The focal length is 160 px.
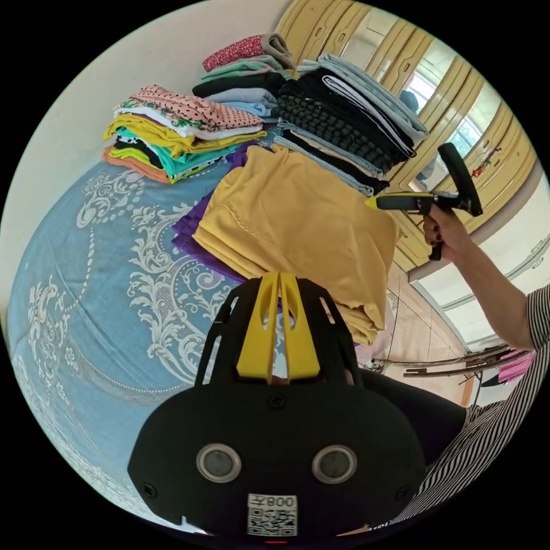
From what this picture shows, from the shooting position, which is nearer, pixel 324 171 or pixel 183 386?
pixel 183 386

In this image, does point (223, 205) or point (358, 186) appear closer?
point (223, 205)

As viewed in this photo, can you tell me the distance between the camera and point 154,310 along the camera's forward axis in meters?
0.219

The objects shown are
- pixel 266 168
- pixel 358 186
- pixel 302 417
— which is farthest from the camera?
pixel 358 186

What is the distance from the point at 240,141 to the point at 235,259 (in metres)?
0.376

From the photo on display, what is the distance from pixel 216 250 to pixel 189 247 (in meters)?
0.049

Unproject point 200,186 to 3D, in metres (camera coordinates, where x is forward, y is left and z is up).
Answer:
(0.330, 0.190, 0.229)

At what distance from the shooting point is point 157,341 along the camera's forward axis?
20.6cm

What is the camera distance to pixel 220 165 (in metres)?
0.375

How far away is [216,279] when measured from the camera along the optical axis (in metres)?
0.265

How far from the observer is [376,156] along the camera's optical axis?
32.2 cm

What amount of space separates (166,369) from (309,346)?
0.254 meters

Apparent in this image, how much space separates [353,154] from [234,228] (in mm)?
423

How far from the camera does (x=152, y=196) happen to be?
28.8 centimetres

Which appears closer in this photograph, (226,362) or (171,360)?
(226,362)

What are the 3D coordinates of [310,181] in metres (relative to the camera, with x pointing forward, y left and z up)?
(0.331, -0.075, 0.228)

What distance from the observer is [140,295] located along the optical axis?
218 mm

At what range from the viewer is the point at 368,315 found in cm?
23.0

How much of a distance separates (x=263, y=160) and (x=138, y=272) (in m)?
0.359

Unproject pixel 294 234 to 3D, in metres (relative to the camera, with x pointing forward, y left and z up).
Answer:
(0.281, -0.030, 0.081)

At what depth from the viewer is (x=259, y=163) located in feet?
1.024

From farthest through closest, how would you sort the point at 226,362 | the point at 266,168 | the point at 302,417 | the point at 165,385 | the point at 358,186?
the point at 358,186
the point at 266,168
the point at 165,385
the point at 226,362
the point at 302,417

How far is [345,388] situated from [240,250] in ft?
0.745
